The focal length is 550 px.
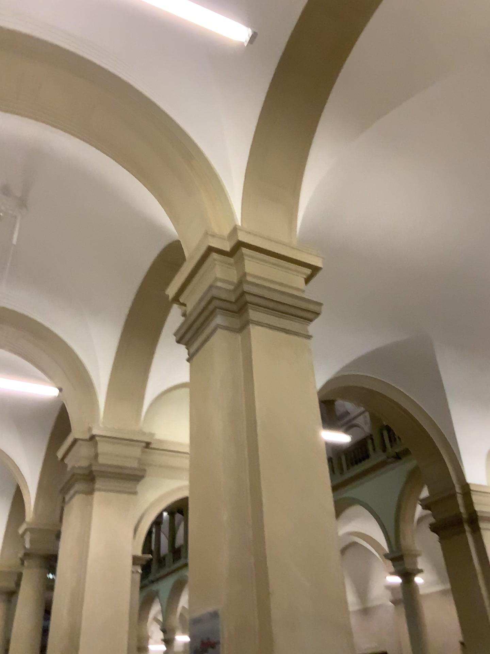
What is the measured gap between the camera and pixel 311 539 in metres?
3.27

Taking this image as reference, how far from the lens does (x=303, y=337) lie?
4160 mm

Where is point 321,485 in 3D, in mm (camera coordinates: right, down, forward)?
(480, 1015, 3465)

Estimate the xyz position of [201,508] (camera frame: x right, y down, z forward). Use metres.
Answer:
(-0.28, 1.15, 3.43)

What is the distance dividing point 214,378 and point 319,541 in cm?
127

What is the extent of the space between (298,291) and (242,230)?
0.74 m

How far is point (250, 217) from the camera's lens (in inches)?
185

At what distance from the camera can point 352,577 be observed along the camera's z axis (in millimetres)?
3318

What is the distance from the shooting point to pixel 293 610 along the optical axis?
3.03 m

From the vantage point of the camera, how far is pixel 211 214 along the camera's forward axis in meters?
4.79

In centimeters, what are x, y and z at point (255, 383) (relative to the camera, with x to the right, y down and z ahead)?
(6, 40, 374)

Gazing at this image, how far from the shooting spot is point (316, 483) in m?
3.46

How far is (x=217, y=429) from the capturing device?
3.59 m

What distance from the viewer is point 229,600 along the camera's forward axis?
3.05 m
